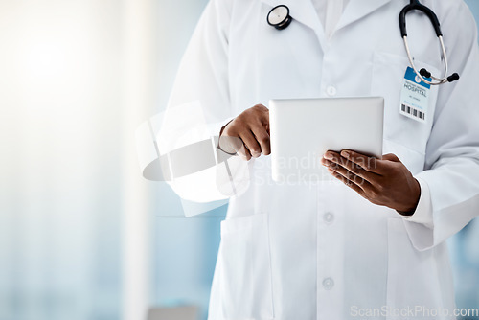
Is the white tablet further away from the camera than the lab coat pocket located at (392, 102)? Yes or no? No.
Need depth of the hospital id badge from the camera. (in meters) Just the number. 1.56
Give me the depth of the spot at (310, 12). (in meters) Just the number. 1.60
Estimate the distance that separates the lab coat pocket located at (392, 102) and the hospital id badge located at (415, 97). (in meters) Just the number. 0.05
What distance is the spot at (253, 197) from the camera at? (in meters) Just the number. 1.61
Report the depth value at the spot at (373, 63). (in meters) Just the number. 1.57
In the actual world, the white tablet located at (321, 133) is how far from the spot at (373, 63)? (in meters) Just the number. 0.34
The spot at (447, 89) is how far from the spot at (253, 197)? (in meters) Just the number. 0.53
